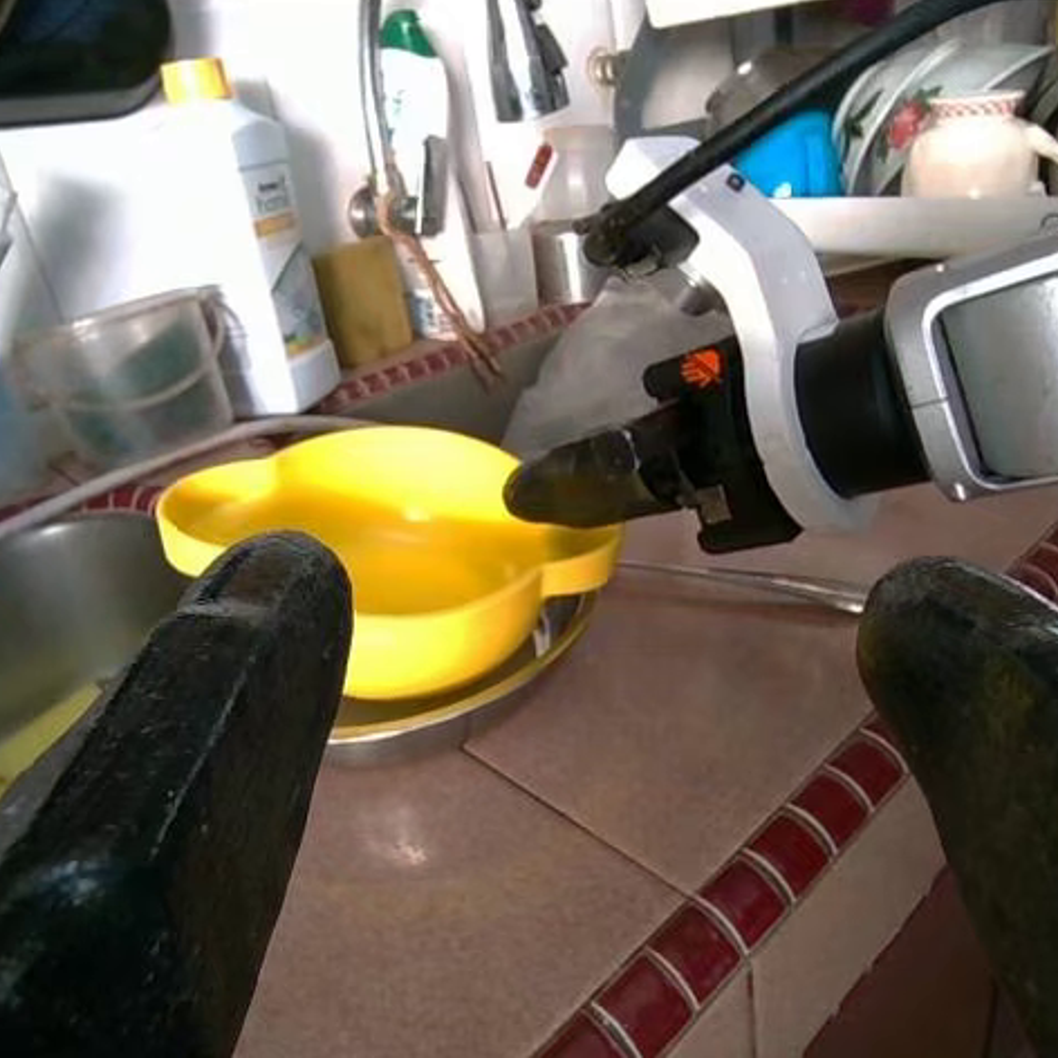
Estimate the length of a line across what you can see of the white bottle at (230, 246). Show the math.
Real span ≈ 22.3 cm
Edges: (188, 61), (269, 412)
Span in the image = sqrt((269 - 188)^2 + (412 - 61)^2) = 360 px
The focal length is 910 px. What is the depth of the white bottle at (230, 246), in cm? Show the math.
Distance from the camera = focal length * real span / span in the image = 910 * 22.3 / 360 = 56.4 cm
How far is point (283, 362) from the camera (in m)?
0.610
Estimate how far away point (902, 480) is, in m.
0.234
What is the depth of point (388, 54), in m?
0.675
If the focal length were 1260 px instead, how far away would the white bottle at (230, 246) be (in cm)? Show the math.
Distance from the camera = focal length * real span / span in the image = 1260 * 22.3 / 360 = 78.0 cm
